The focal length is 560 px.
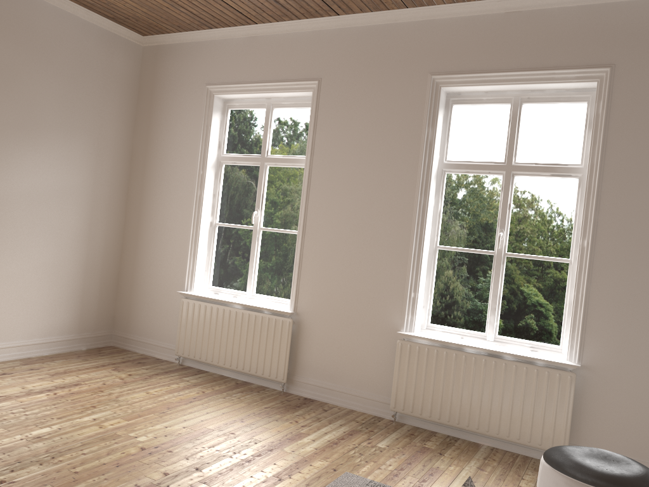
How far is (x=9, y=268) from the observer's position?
4.66 metres

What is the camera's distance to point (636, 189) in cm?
354

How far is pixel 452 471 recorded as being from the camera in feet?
11.0

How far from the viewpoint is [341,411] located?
4.28 m

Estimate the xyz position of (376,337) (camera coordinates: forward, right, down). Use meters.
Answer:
(4.32, 0.40, 0.72)

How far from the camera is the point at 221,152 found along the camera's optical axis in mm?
5343

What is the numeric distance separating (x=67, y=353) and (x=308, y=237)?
251 centimetres

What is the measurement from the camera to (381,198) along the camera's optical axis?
435 centimetres

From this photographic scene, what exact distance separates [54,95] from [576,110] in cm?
421

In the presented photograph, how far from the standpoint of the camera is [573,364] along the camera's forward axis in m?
3.58

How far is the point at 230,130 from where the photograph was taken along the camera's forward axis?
534cm

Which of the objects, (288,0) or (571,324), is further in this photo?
(288,0)

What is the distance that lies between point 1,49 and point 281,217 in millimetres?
2584

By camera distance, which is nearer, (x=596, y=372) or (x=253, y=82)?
(x=596, y=372)

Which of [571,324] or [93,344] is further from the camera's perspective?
[93,344]

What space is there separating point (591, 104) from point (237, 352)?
334 cm

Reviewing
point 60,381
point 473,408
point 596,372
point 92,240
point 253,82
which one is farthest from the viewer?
point 92,240

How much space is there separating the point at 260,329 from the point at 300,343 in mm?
373

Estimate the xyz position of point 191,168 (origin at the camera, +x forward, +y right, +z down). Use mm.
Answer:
(5278, -1247, -705)

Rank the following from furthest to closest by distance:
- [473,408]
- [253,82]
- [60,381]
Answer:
[253,82]
[60,381]
[473,408]

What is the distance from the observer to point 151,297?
5450 millimetres

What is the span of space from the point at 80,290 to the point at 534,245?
403 cm

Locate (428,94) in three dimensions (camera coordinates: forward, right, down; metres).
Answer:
(4.21, 0.78, -1.12)
